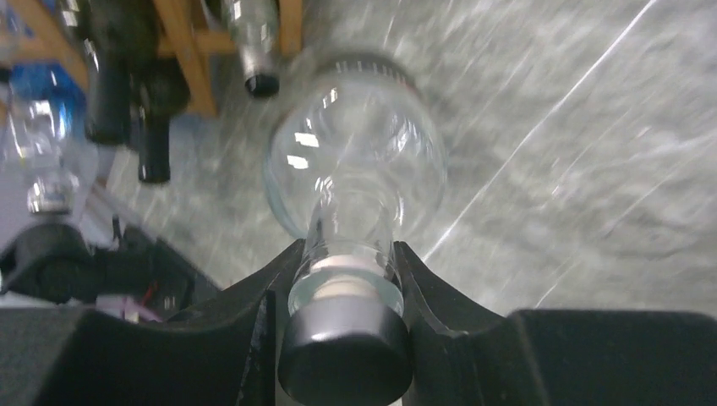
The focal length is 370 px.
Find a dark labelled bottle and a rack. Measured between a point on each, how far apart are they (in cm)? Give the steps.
Dark labelled bottle: pixel (160, 89), depth ≈ 38.3 cm
Rack: pixel (190, 41), depth ≈ 35.0 cm
Offset in the image plane ≈ 5.9 cm
Depth offset = 38.3 − 35.0 = 3.3 cm
Distance = √(offset in the image plane² + depth offset²) = √(5.9² + 3.3²) = 6.8 cm
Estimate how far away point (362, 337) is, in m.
0.078
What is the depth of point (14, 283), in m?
0.356
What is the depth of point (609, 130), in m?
0.221
